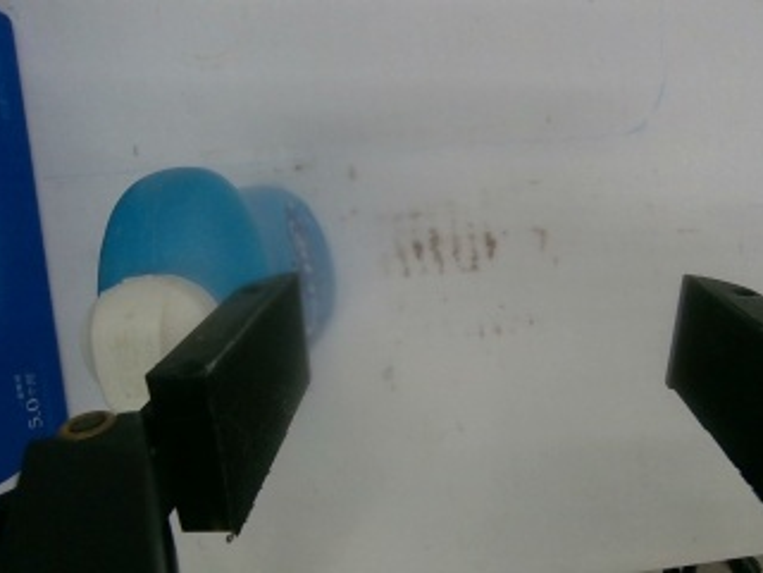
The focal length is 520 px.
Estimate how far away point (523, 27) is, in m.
0.312
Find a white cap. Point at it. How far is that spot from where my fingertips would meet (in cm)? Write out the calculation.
Where the fingertips would meet: at (483, 321), depth: about 11.4 cm
White cap: at (149, 311), depth: about 12.8 cm
Ahead = object depth - fingertip depth = 12.8 - 11.4 = 1.4 cm
Right of the fingertips: about -8.1 cm
Down from the fingertips: about -0.1 cm
Straight-line distance = sqrt(ahead^2 + right^2 + down^2) = sqrt(1.4^2 + (-8.1)^2 + (-0.1)^2) = 8.2 cm
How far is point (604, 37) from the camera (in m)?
0.316
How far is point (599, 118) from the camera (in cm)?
32.2
